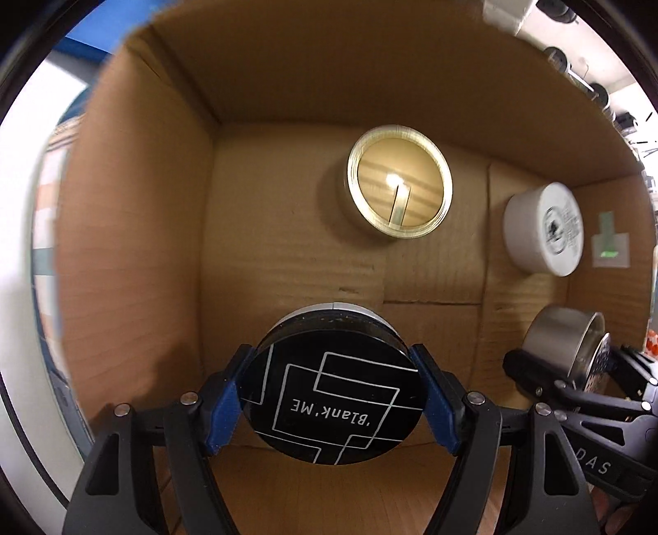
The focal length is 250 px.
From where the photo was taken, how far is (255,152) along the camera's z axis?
14.4cm

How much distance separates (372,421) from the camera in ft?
0.28

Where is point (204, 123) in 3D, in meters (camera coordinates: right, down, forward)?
(-0.079, -0.098, 0.121)

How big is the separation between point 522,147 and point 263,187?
7.38 inches

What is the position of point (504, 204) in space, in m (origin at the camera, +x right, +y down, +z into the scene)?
(0.136, -0.059, 0.157)

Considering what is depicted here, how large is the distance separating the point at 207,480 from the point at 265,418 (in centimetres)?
4.9

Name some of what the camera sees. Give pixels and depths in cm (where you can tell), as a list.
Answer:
- gold-lidded tin (399, 194): 12.4 cm
- cardboard box (136, 231): 8.4 cm
- round black tin (335, 405): 8.6 cm
- white round jar (547, 231)

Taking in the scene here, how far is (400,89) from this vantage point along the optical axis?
102 millimetres

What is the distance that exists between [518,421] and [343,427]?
66 millimetres

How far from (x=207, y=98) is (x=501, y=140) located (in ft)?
0.63

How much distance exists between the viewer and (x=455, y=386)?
0.251 ft

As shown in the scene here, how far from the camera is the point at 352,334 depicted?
3.17 inches

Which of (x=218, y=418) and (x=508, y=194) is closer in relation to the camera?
(x=218, y=418)

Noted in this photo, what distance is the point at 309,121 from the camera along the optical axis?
0.463ft

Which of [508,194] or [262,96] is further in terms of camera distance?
[508,194]

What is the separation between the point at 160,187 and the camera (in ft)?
0.32

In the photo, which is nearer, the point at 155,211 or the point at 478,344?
the point at 155,211

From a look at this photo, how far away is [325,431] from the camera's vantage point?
8.8 centimetres
